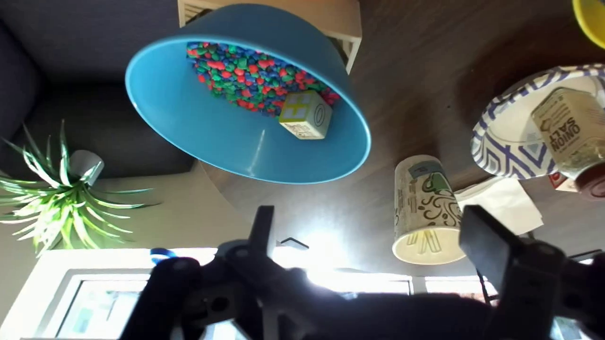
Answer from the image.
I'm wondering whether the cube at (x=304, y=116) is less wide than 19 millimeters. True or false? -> False.
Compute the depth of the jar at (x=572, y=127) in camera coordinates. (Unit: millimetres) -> About 319 millimeters.
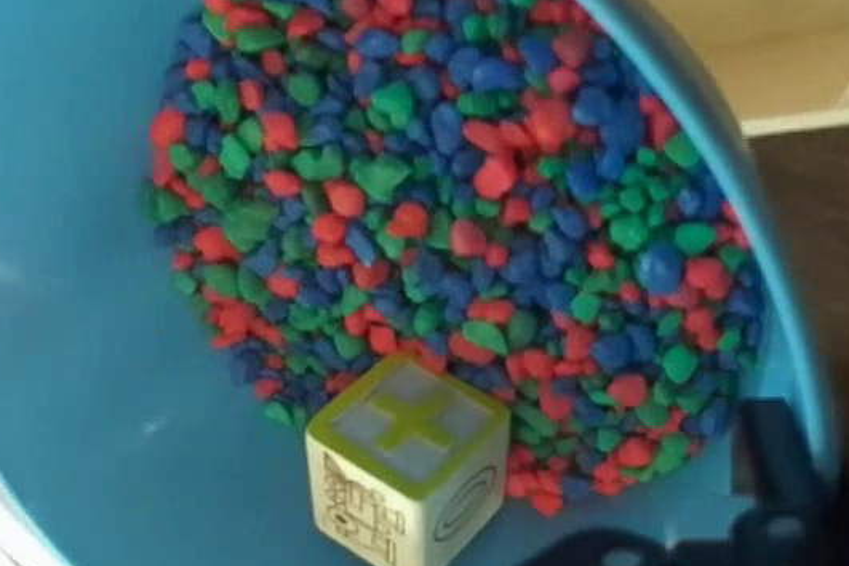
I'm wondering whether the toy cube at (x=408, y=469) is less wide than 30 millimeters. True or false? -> False.
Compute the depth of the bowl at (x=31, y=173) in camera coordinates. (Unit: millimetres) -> About 216 millimeters.
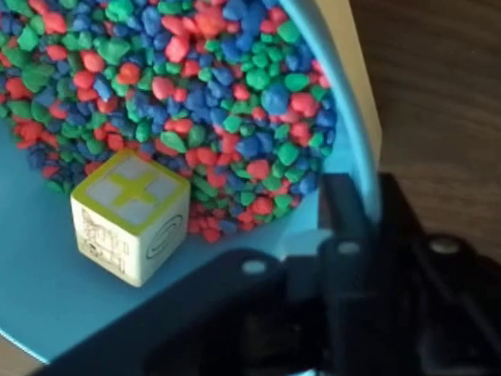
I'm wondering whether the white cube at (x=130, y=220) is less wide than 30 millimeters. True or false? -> False.
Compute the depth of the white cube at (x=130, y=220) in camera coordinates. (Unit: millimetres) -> About 212 millimeters.
